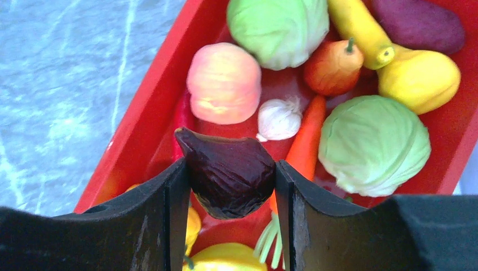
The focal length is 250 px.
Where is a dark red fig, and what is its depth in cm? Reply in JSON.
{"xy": [231, 164], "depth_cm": 12.4}
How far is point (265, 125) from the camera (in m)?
0.260
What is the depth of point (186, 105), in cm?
26.7
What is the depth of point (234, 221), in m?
0.282
